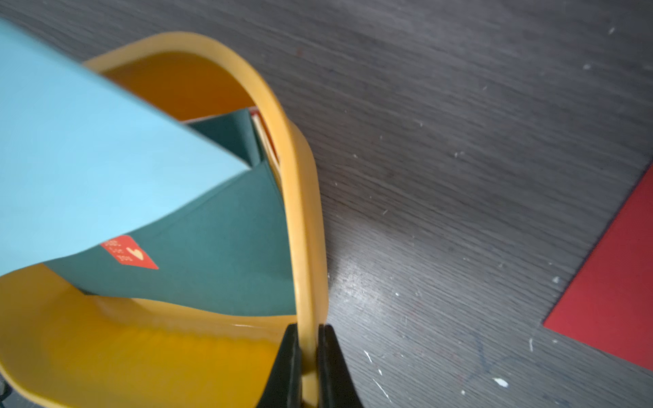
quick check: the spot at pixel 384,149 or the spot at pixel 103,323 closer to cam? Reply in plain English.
That's the spot at pixel 384,149.

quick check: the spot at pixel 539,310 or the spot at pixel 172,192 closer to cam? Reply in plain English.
That's the spot at pixel 172,192.

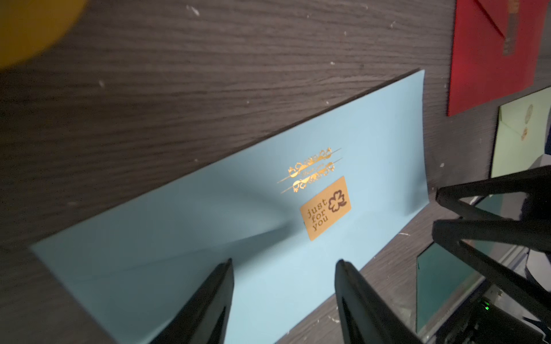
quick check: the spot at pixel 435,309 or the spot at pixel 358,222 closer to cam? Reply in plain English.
That's the spot at pixel 358,222.

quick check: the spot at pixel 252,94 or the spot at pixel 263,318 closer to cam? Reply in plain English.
That's the spot at pixel 252,94.

